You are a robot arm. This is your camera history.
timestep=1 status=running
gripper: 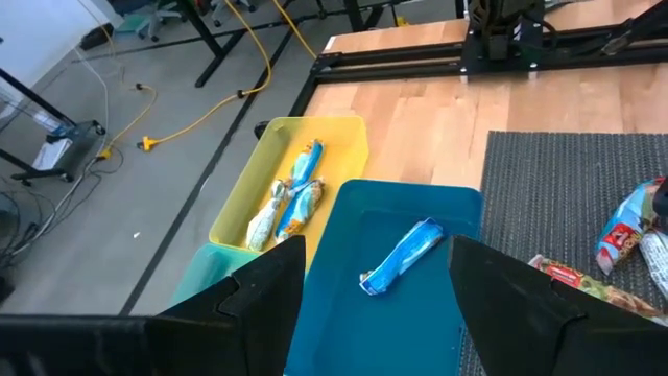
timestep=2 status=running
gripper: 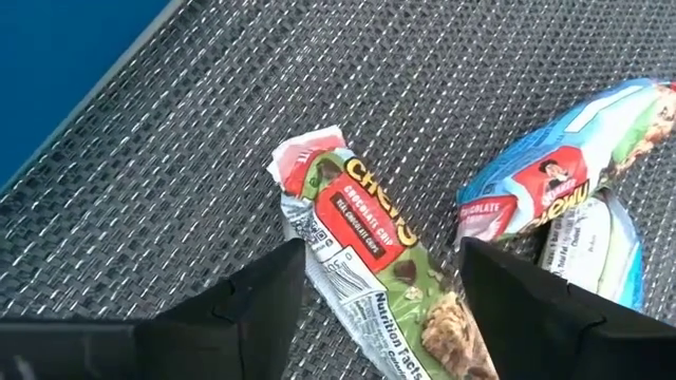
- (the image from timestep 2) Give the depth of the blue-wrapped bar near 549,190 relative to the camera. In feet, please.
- Approximately 0.4ft
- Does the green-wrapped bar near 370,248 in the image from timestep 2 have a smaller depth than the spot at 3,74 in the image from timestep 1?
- Yep
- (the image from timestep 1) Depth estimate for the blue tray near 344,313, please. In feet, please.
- Approximately 1.4ft
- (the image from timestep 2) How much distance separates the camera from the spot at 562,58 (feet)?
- Approximately 0.6ft
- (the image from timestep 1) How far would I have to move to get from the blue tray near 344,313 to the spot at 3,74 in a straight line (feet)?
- Approximately 11.5ft
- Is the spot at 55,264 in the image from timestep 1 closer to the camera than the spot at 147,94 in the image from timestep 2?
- Nope
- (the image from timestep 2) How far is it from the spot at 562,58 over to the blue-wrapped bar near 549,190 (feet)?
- Approximately 0.3ft
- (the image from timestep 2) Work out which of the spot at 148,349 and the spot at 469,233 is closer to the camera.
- The spot at 148,349
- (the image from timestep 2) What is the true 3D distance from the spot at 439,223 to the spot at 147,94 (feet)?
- Approximately 0.4ft
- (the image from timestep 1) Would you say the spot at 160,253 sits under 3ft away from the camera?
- Nope
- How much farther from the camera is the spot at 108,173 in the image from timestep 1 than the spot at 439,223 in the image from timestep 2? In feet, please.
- 8.0ft
